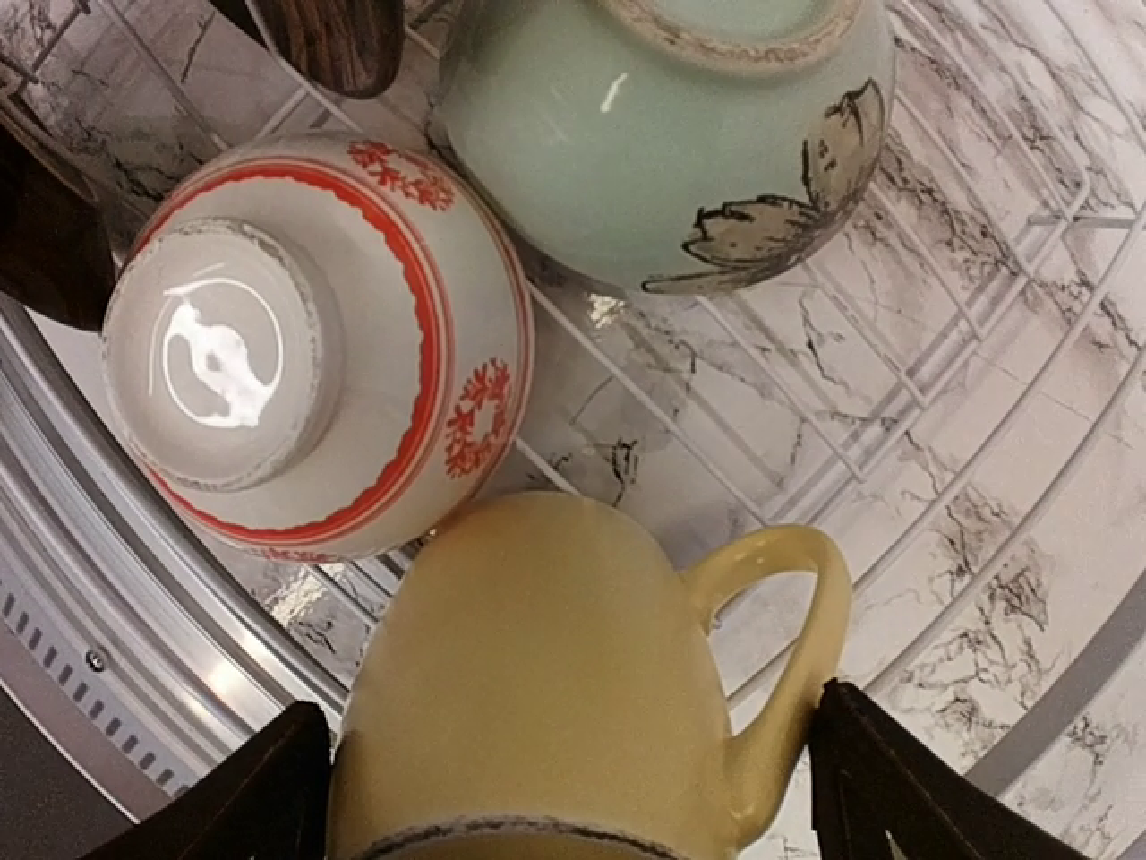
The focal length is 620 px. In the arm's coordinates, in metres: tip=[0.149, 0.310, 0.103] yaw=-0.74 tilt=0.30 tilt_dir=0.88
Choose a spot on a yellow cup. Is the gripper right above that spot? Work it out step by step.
Yellow cup: pixel (539, 715)
Going straight down, the gripper lands at: (567, 548)
Gap right in the picture ≈ -0.004 m
Gap up in the picture ≈ 0.016 m, after correcting for the viewing angle (in raw pixels, the point is below the landing spot)
Picture right, in the arm's axes = (cos(yaw), sin(yaw)) = (cos(-0.74), sin(-0.74)) = (0.738, -0.674)
Picture up, in the arm's axes = (-sin(yaw), cos(yaw)) = (0.674, 0.738)
Move = gap right * picture right + gap up * picture up = -0.004 * (0.738, -0.674) + 0.016 * (0.674, 0.738) = (0.008, 0.015) m
Target = tip + move = (0.149, 0.310) + (0.008, 0.015) = (0.157, 0.325) m
Distance to move = sqrt(0.008^2 + 0.015^2) = 0.017 m
Lined up (within 0.02 m)? 0.017 < 0.02, so yes
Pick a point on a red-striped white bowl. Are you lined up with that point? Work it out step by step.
Red-striped white bowl: pixel (319, 326)
Going straight down, the gripper lands at: (567, 548)
Gap right in the picture ≈ -0.038 m
Gap up in the picture ≈ 0.067 m
Picture right, in the arm's axes = (cos(yaw), sin(yaw)) = (cos(-0.74), sin(-0.74)) = (0.738, -0.674)
Picture up, in the arm's axes = (-sin(yaw), cos(yaw)) = (0.674, 0.738)
Move = gap right * picture right + gap up * picture up = -0.038 * (0.738, -0.674) + 0.067 * (0.674, 0.738) = (0.017, 0.075) m
Target = tip + move = (0.149, 0.310) + (0.017, 0.075) = (0.166, 0.385) m
Distance to move = sqrt(0.017^2 + 0.075^2) = 0.077 m
Lined up (within 0.02 m)? 0.077 >= 0.02, so no
